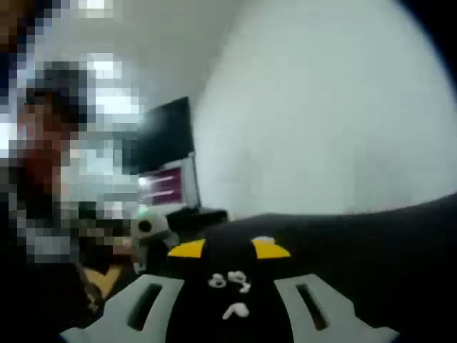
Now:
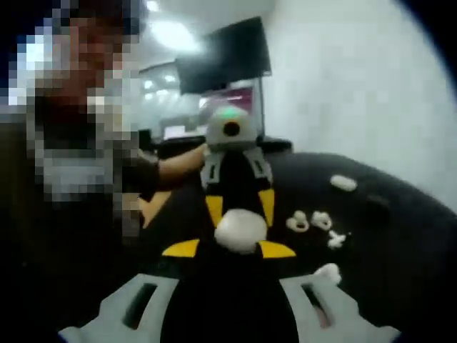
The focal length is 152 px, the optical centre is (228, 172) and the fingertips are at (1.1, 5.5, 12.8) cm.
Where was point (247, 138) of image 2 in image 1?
[160, 231]
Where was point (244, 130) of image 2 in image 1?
[156, 226]
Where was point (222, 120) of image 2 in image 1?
[138, 218]
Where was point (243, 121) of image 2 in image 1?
[154, 218]
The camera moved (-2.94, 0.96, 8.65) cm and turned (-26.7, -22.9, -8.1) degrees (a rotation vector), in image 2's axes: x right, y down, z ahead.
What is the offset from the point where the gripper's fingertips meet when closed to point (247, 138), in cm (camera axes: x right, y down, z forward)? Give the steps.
Match in image 1: (160, 231)
Lens distortion: too large to triangulate
Estimated depth ~ 22.3 cm
Right of the camera = (x - centre x) * depth / focal length = (247 - 228) * 22.3 / 152 = 2.8 cm
Down from the camera = (y - centre y) * depth / focal length = (138 - 172) * 22.3 / 152 = -5.0 cm
From the fingertips = (right, down, depth) - fingertips = (2.8, -5.0, 22.3) - (1.1, 5.5, 12.8) = (1.7, -10.5, 9.5) cm
If I closed now, would that point be between the fingertips? no
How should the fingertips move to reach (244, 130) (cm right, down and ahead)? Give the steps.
Match in image 1: (156, 226)
Lens distortion: too large to triangulate
Estimated depth ~ 21.3 cm
Right of the camera ~ 2.3 cm
Down from the camera ~ -6.1 cm
From the fingertips = (right, down, depth) - fingertips = (2.3, -6.1, 21.3) - (1.1, 5.5, 12.8) = (1.2, -11.6, 8.5) cm
If I closed now, would that point be between the fingertips? no
